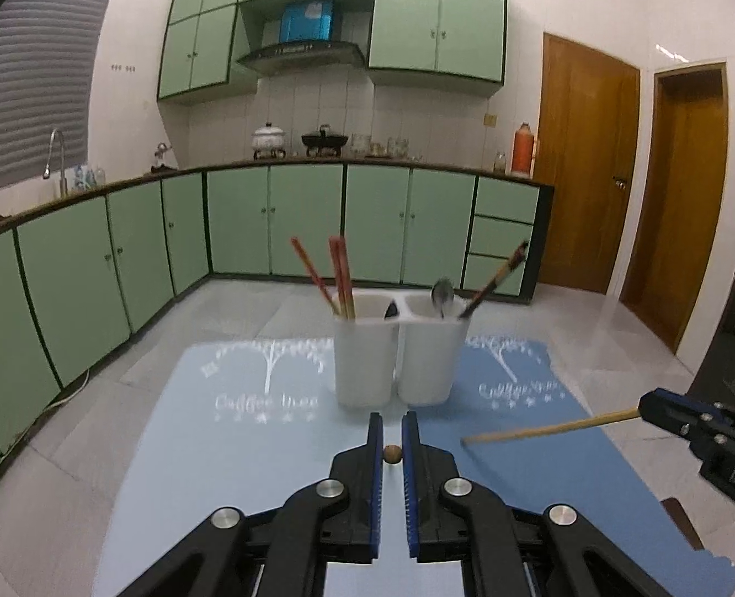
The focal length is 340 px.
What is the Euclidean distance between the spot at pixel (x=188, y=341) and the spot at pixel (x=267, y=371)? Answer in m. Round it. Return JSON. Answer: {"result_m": 1.3}
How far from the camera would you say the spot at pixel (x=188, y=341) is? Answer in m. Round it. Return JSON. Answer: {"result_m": 1.5}
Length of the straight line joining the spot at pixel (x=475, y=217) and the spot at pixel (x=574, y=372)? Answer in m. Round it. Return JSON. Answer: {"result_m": 1.0}
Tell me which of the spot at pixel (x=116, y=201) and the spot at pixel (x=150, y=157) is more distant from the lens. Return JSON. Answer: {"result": "spot at pixel (x=150, y=157)"}
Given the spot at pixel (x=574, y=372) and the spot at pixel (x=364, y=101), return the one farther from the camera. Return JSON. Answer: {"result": "spot at pixel (x=364, y=101)"}
